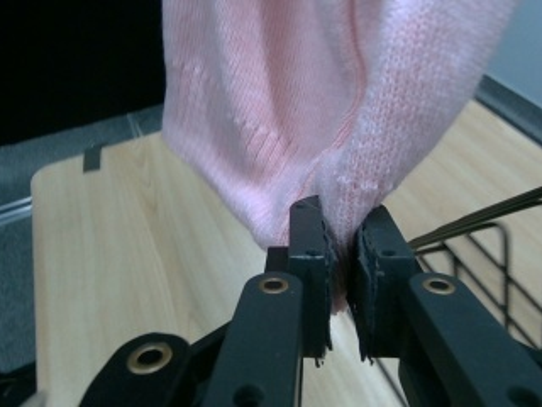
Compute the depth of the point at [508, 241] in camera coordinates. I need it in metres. 0.36 metres
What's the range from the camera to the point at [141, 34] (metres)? 1.34 metres
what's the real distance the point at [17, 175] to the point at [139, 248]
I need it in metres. 1.28 metres
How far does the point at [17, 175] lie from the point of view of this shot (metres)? 1.41 metres
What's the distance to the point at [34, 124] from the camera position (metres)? 1.38 metres
